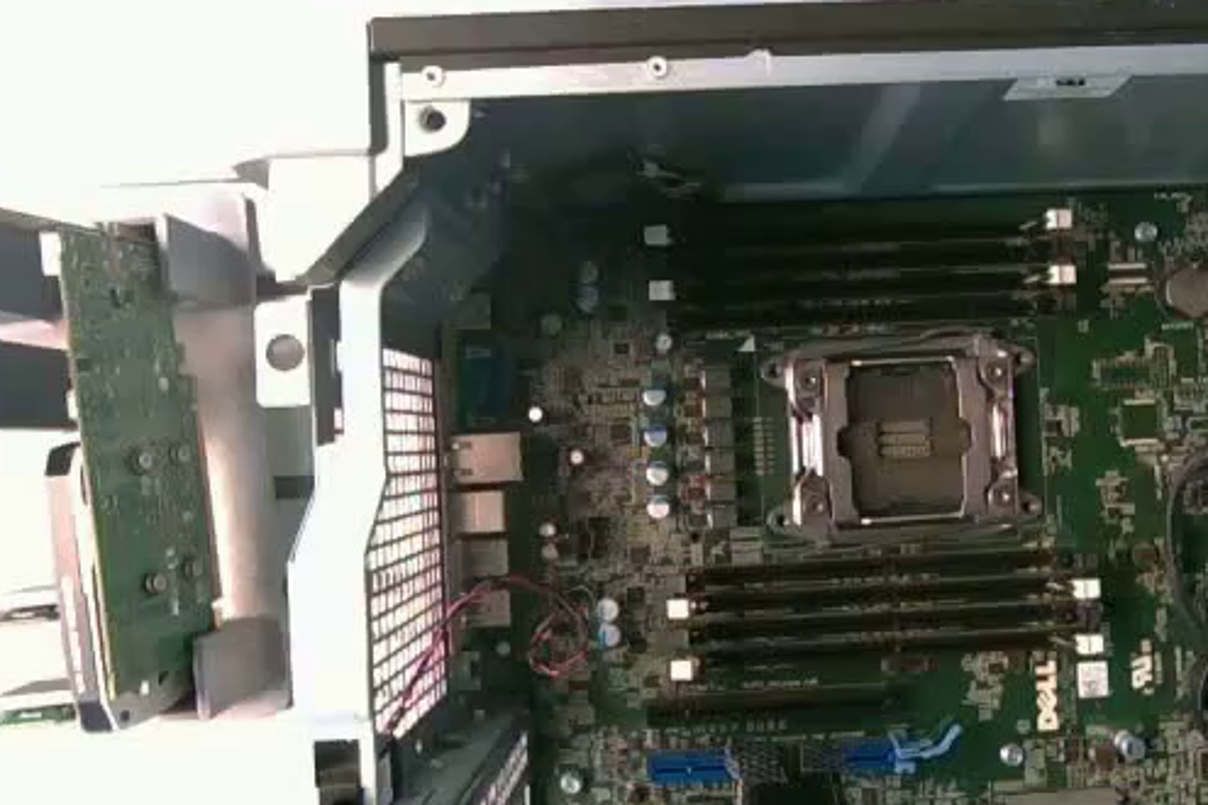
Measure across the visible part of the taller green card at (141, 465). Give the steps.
Actual size: about 16.1 cm
Edge pixels: (117, 230), (166, 708)
Size in the image = sqrt((166 - 117)^2 + (708 - 230)^2) = 481 px
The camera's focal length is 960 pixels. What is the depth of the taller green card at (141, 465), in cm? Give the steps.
Distance = focal length * actual size / size in the image = 960 * 16.1 / 481 = 32.1 cm
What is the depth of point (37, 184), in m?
0.376
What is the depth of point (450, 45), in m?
0.213
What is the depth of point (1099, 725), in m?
0.361
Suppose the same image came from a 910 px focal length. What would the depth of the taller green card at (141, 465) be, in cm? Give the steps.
Distance = focal length * actual size / size in the image = 910 * 16.1 / 481 = 30.5 cm
